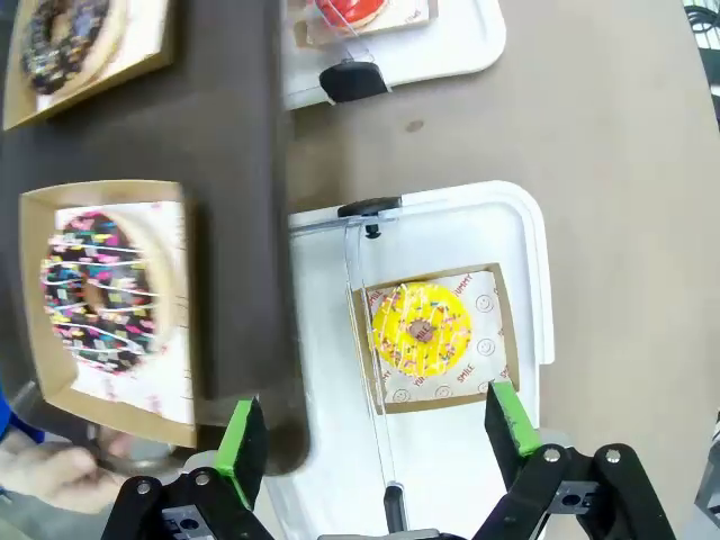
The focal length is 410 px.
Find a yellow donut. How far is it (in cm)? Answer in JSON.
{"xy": [421, 323], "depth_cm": 37.3}
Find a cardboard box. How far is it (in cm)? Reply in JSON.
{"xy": [56, 366], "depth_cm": 21.5}
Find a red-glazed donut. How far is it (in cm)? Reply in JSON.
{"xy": [356, 17], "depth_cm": 34.1}
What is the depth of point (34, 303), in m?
0.204
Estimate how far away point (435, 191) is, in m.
0.359
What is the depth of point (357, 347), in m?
0.393
